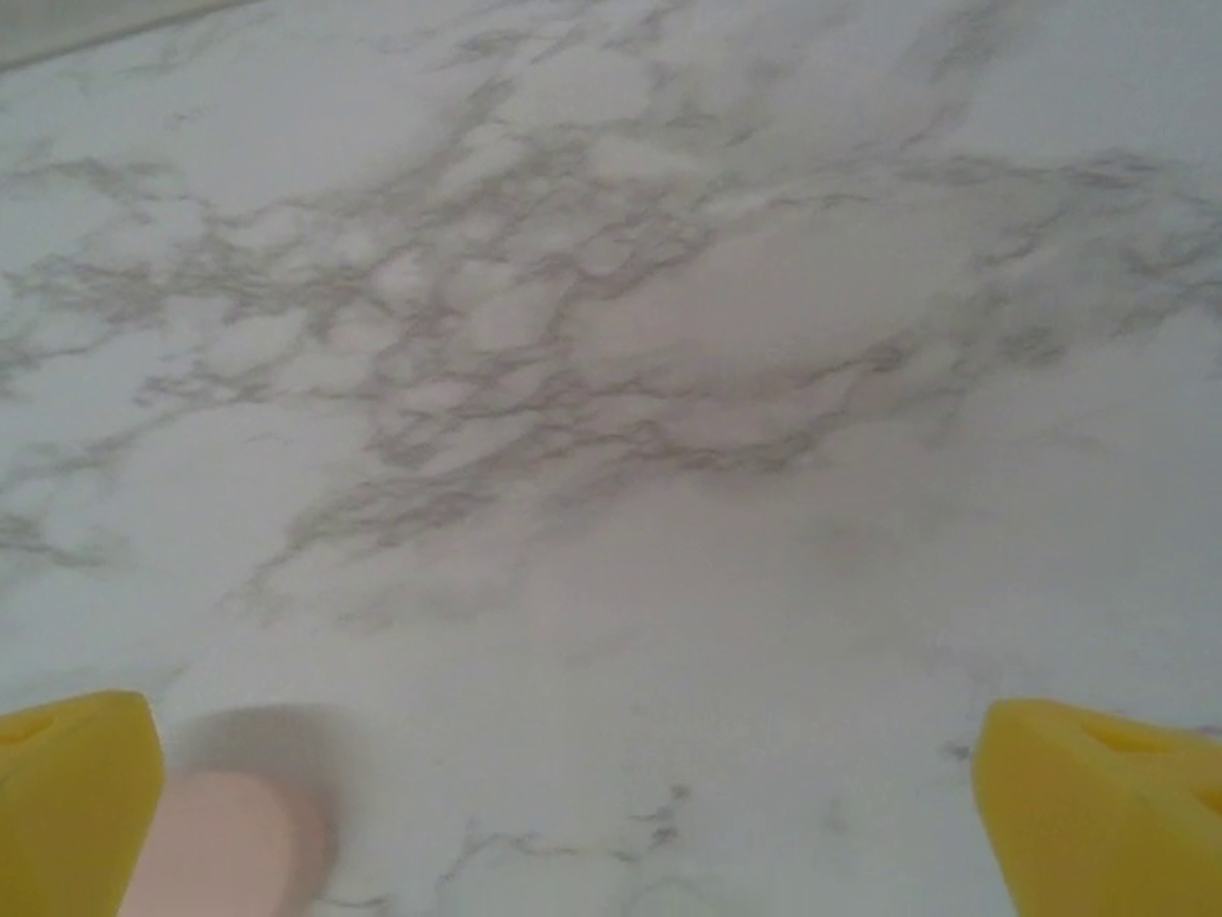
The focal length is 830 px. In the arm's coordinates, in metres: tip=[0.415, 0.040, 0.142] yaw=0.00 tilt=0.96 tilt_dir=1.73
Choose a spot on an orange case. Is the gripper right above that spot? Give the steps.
Orange case: pixel (234, 843)
Going straight down, the gripper lands at: (690, 786)
Error right in the picture ≈ -0.108 m
Error up in the picture ≈ -0.012 m
Picture right, in the arm's axes = (cos(yaw), sin(yaw)) = (cos(0.00), sin(0.00)) = (1.000, 0.000)
Picture up, in the arm's axes = (-sin(yaw), cos(yaw)) = (0.000, 1.000)
Move = error right × picture right + error up × picture up = -0.108 × (1.000, 0.000) + (-0.012) × (0.000, 1.000) = (-0.108, -0.012) m
New position = tip + move = (0.415, 0.040) + (-0.108, -0.012) = (0.307, 0.028) m
Length of the move = √((-0.108)² + (-0.012)²) = 0.109 m
Lined up (within 0.02 m)? 0.109 ≥ 0.02, so no
